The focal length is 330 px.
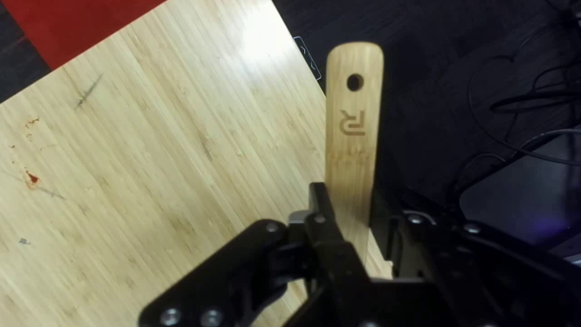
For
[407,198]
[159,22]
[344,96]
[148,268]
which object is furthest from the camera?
[407,198]

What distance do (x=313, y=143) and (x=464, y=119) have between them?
1.098 meters

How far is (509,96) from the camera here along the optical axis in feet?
4.076

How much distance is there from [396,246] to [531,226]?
0.465m

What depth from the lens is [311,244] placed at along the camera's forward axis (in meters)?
0.110

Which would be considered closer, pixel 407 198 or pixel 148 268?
pixel 148 268

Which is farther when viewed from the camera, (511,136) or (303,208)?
(511,136)

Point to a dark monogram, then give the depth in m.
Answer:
[353, 123], 0.152 m

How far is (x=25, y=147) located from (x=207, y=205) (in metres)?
0.191

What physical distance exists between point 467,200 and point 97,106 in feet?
1.571

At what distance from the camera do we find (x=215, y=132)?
0.348 m

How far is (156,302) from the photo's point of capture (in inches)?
3.34

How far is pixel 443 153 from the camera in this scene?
1.262 metres

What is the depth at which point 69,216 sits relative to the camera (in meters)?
0.350

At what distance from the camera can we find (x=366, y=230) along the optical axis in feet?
0.546

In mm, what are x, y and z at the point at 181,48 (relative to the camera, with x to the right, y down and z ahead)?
(-109, -118, 335)

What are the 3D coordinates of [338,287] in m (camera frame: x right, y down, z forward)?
(0.012, 0.031, 0.083)

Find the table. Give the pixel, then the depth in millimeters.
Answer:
(172, 150), 348 millimeters

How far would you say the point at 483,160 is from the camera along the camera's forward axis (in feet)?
4.171
